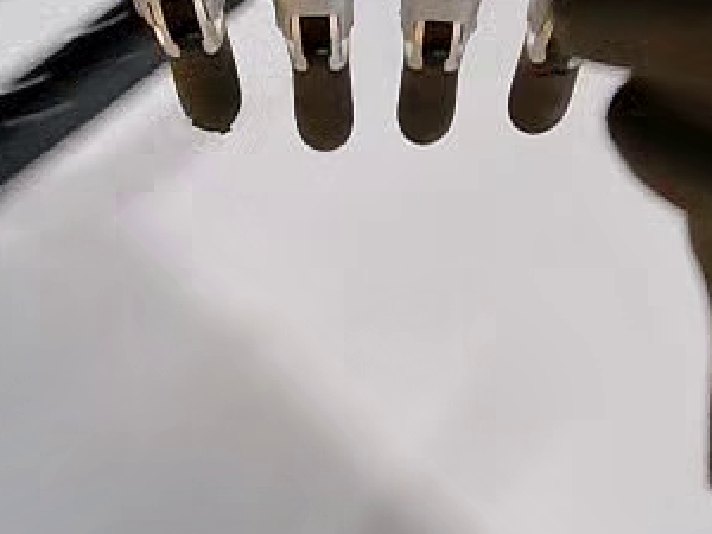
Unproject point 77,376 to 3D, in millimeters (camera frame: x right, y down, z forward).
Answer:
(-223, 87, 584)

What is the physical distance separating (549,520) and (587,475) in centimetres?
4.7

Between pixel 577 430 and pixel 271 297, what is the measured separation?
0.27 metres

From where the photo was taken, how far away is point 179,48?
185 mm

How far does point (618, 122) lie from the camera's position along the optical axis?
85mm

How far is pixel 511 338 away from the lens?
0.60 metres

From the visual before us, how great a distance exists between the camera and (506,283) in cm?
62.3

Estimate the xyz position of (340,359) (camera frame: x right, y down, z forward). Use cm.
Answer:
(-1.2, 7.6, 59.5)

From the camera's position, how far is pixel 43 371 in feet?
1.92

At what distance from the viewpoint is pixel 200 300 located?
24.23 inches

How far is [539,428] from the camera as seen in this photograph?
573 millimetres

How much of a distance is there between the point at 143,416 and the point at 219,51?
1.439 feet

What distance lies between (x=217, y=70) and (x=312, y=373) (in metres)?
0.42

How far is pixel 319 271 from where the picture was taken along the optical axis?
628 mm

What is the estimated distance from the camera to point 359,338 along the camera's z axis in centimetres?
60.2

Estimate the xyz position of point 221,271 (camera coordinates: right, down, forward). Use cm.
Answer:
(-11.6, 0.3, 62.7)
